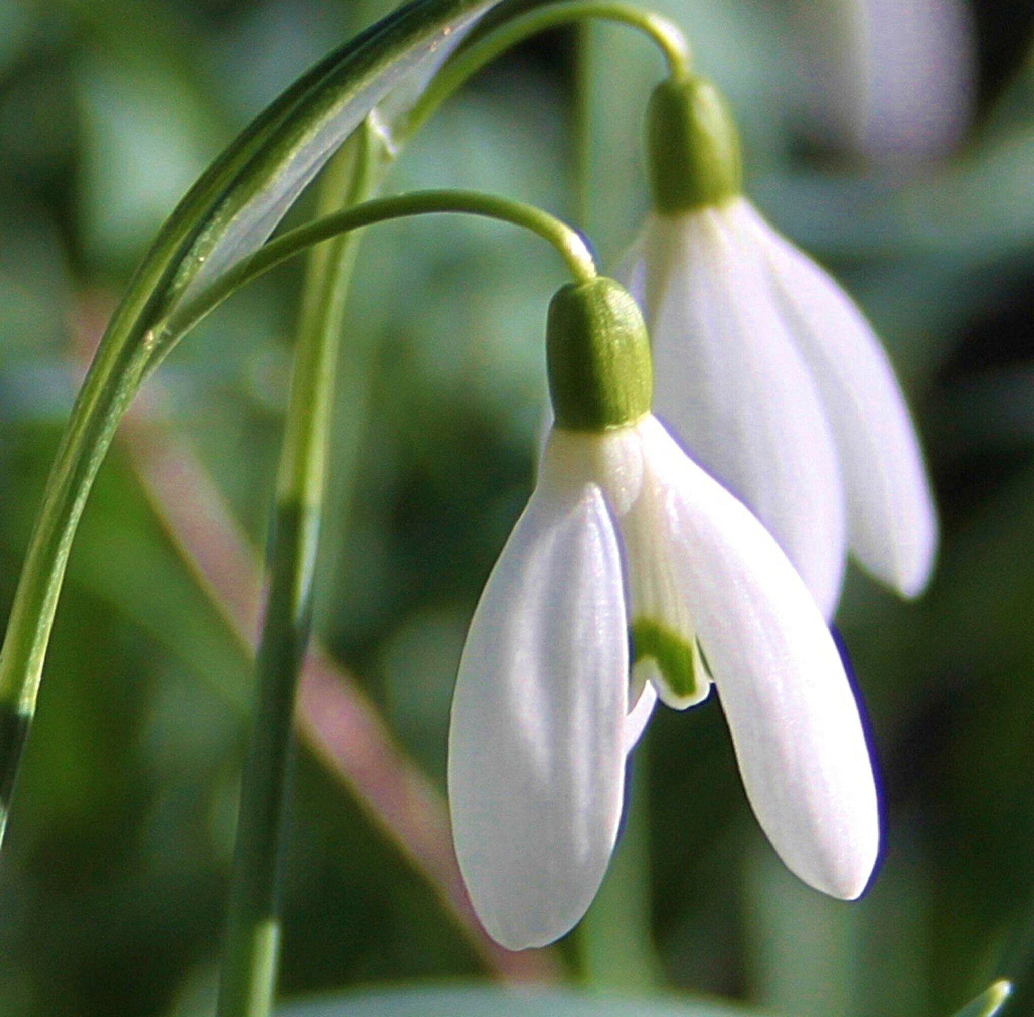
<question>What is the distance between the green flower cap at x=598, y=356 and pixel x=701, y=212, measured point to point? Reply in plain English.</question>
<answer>Best guess: 28 mm.</answer>
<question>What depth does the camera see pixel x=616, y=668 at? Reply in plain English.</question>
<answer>120 mm from the camera.</answer>
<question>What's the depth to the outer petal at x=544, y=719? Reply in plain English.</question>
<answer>It's roughly 118 mm from the lens.</answer>
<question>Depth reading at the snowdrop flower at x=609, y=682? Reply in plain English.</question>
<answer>It's 119 mm away.</answer>
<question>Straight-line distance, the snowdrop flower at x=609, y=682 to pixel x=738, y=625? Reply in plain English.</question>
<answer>Somewhere around 6 mm.</answer>
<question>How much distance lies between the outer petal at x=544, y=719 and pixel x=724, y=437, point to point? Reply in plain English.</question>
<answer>I'd say 31 mm.</answer>
